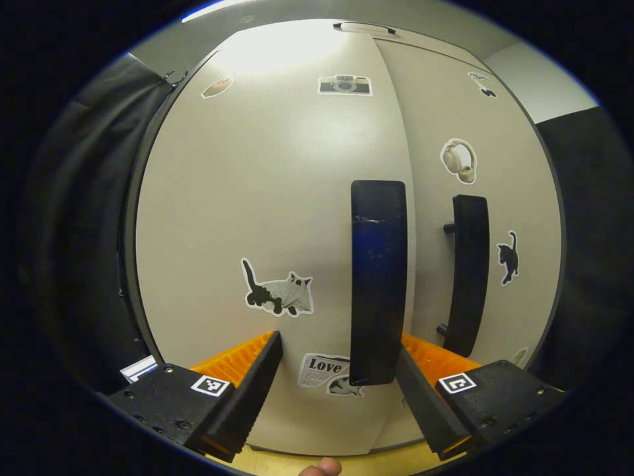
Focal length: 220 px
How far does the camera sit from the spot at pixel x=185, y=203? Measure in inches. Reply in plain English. The depth of the spot at pixel x=185, y=203 is 6.1in.
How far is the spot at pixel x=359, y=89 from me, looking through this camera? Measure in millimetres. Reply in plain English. From the viewpoint of this photo, the spot at pixel x=359, y=89 is 151mm away.
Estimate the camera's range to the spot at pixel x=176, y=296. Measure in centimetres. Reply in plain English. Measured from the camera, the spot at pixel x=176, y=296 is 15.2cm away.
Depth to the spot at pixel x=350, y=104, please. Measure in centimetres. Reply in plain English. The distance from the camera to the spot at pixel x=350, y=104 is 15.0cm.
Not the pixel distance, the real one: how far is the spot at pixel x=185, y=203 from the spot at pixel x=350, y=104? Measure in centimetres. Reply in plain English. The straight-line distance between the spot at pixel x=185, y=203 and the spot at pixel x=350, y=104 is 17.2cm.
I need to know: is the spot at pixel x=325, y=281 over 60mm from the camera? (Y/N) Y
